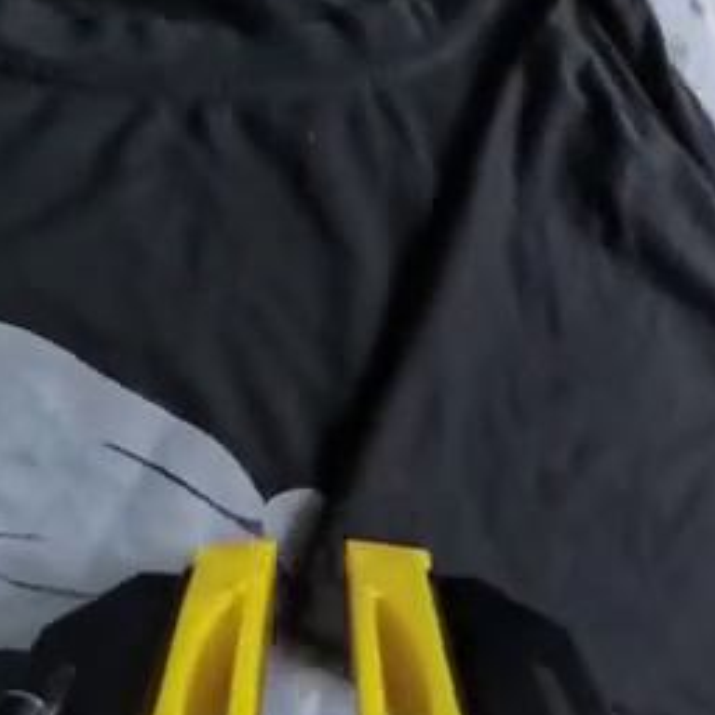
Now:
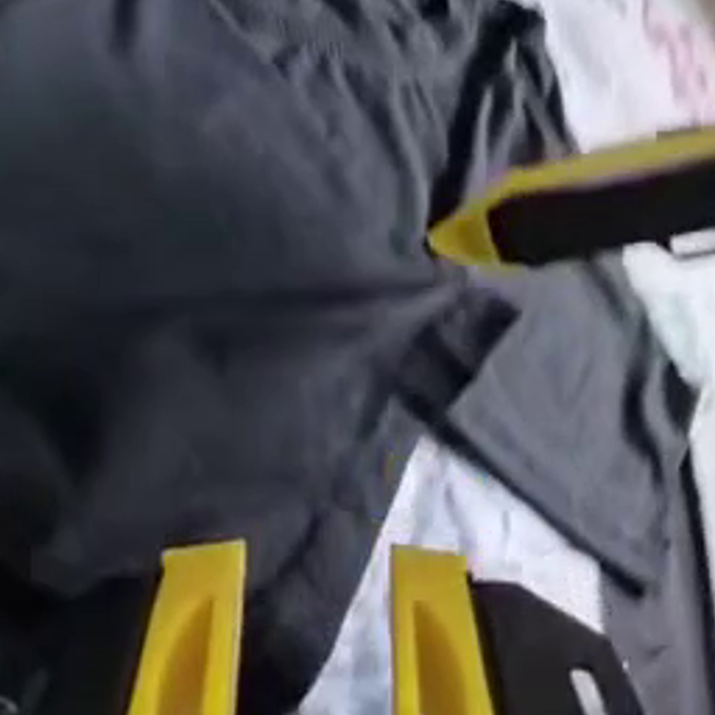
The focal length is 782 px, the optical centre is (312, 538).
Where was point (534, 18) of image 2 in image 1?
out of view
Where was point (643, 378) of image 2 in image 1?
out of view
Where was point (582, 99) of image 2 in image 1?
out of view
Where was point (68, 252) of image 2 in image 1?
out of view
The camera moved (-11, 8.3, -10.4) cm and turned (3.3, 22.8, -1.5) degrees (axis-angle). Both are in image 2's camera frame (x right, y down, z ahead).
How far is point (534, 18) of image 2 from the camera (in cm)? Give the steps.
Same point in image 1: out of view, so can't triangulate
Depth ≈ 37.6 cm
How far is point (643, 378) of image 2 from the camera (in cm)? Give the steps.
Same point in image 1: out of view, so can't triangulate
Depth ≈ 39.3 cm
